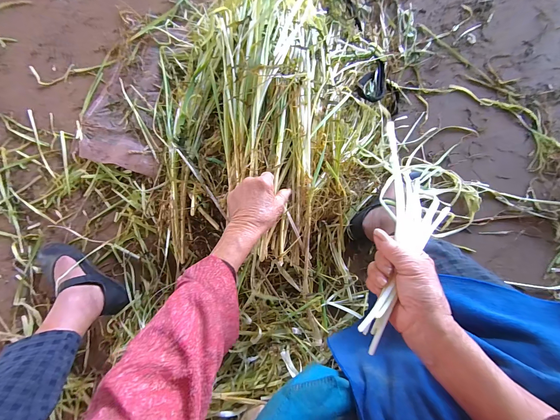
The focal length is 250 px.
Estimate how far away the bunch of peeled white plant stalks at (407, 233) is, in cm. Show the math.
Edges: (397, 143), (368, 354)
Physical size ≈ 27.5 cm
Size in pixels = √((397 - 368)² + (354 - 143)²) = 213 px
Distance = focal length · physical size / size in pixels = 250 · 27.5 / 213 = 32.3 cm
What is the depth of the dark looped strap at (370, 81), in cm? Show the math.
Edges: (376, 60), (376, 101)
Physical size ≈ 10.0 cm
Size in pixels = 101 - 60 = 41 px
Distance = focal length · physical size / size in pixels = 250 · 10.0 / 41 = 61.0 cm
